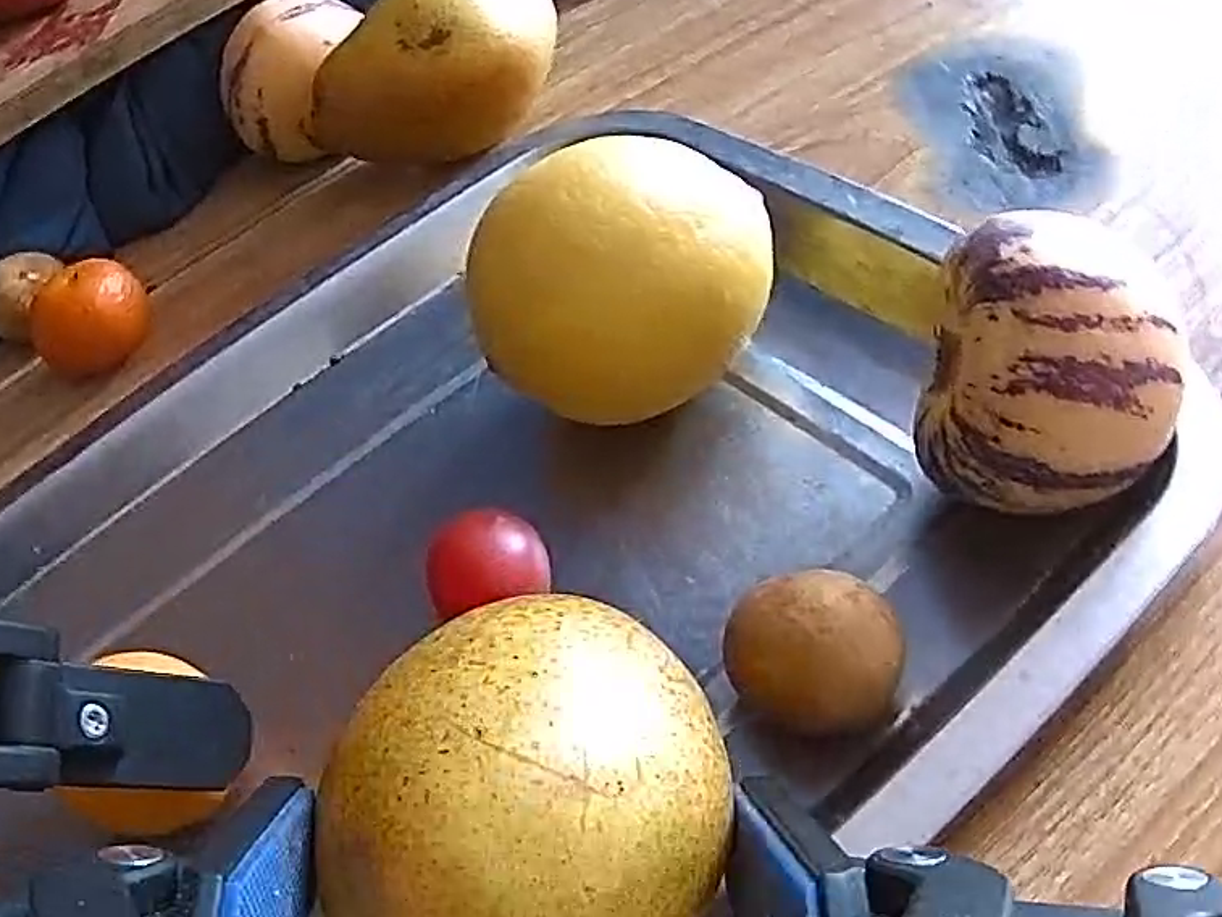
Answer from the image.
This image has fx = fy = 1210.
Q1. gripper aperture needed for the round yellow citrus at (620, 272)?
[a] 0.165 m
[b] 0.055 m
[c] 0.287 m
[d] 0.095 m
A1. [b] 0.055 m

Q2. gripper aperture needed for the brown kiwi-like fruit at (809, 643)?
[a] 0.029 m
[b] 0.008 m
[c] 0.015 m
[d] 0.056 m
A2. [a] 0.029 m

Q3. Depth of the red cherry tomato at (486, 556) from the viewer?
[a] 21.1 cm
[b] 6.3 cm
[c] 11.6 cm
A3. [a] 21.1 cm

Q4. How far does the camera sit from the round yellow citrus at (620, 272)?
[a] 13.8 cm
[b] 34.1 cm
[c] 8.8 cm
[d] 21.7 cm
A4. [d] 21.7 cm

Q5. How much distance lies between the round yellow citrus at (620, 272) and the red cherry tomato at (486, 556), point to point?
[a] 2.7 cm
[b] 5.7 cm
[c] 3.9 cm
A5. [b] 5.7 cm

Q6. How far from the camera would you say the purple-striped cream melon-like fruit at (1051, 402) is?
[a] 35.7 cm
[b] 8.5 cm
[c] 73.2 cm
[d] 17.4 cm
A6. [d] 17.4 cm

